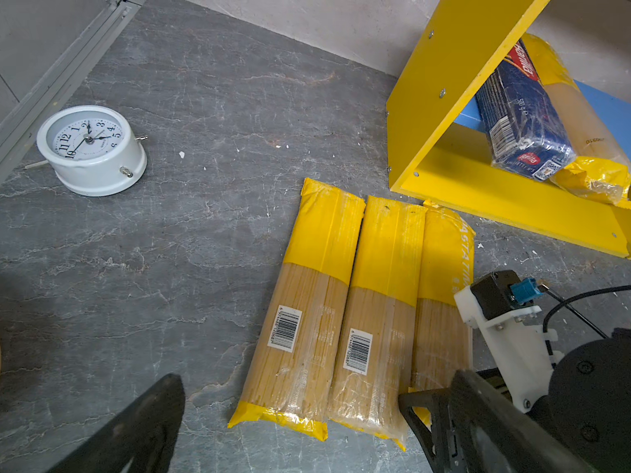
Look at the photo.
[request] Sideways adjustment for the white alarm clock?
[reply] 9.2 inches left
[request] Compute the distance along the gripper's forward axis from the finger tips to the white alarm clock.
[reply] 9.3 inches
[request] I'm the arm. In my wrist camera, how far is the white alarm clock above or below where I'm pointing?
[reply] 1.3 inches up
